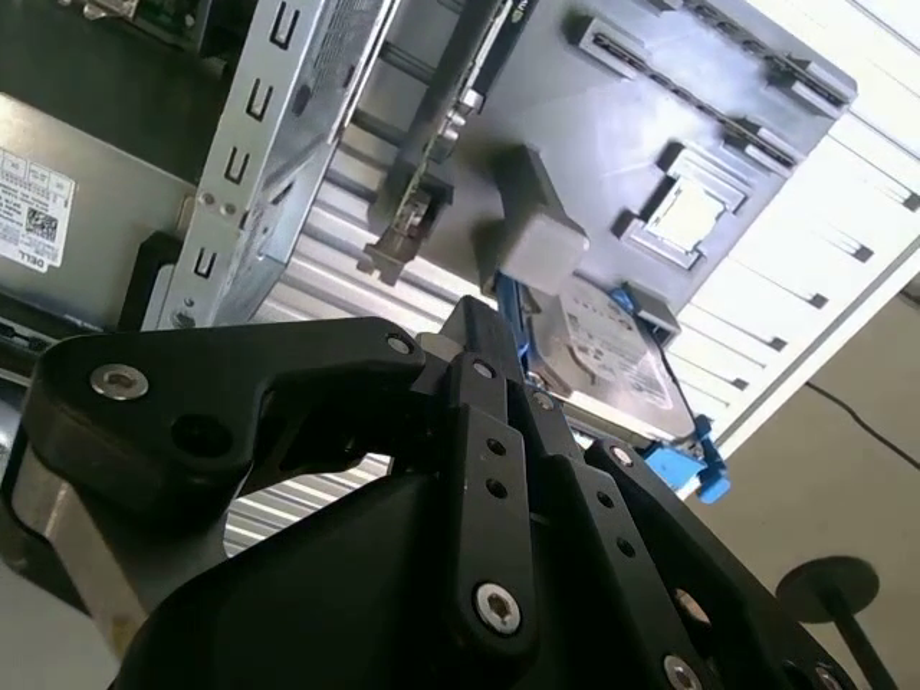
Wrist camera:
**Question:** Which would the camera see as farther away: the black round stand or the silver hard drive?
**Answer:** black round stand

